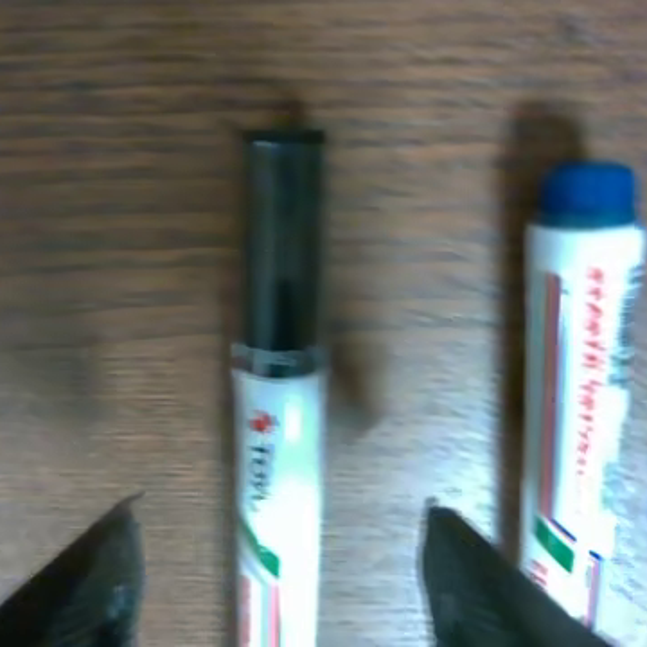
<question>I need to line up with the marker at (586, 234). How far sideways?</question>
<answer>4.6 centimeters right.</answer>
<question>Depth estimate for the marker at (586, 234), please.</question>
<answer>8.8 centimeters.</answer>
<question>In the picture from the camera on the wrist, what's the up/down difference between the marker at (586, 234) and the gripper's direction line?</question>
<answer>4.7 centimeters up.</answer>
